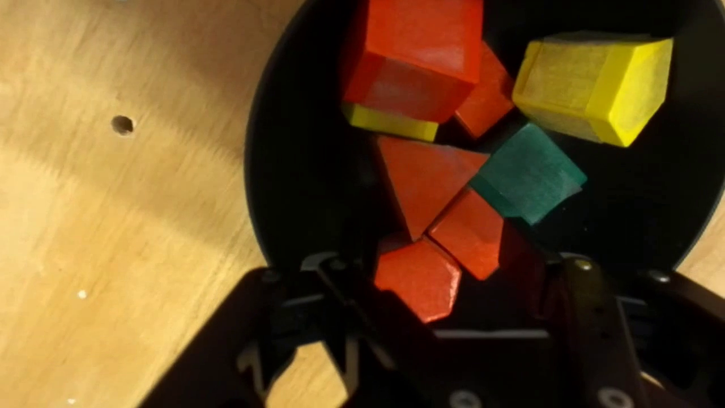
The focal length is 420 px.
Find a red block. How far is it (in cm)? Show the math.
Pixel: (411, 52)
Edges: (343, 53), (479, 62)
Span in the image = sqrt((479 - 343)^2 + (62 - 53)^2) = 136 px
Actual span ≈ 4.6 cm
Distance from the camera = focal length * actual span / span in the image = 420 * 4.6 / 136 = 14.2 cm
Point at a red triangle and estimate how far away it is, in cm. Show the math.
Pixel: (431, 169)
Edges: (417, 238), (432, 144)
Span in the image = sqrt((432 - 417)^2 + (238 - 144)^2) = 95 px
Actual span ≈ 3.9 cm
Distance from the camera = focal length * actual span / span in the image = 420 * 3.9 / 95 = 17.2 cm
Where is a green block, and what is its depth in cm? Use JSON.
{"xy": [529, 177], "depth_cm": 18.4}
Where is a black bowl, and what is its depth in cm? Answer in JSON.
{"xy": [632, 221], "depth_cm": 18.0}
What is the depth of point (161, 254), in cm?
22.4
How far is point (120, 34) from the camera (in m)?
0.180
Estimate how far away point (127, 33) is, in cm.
18.0
